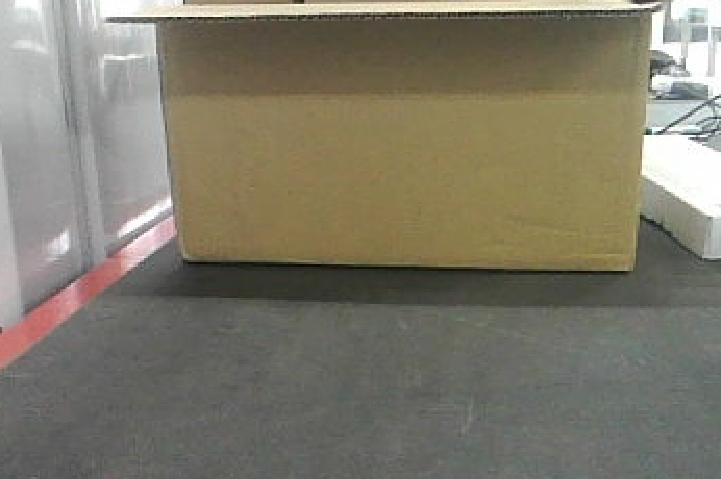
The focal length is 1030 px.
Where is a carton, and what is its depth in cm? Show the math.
Pixel: (405, 130)
Edge pixels: (165, 128), (642, 137)
Apparent span = sqrt((642 - 165)^2 + (137 - 128)^2) = 477 px
Actual span ≈ 44.2 cm
Depth = focal length * actual span / apparent span = 1030 * 44.2 / 477 = 95.4 cm
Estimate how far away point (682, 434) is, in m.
0.621
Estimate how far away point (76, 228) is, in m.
1.065
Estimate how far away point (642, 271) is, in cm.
97.9
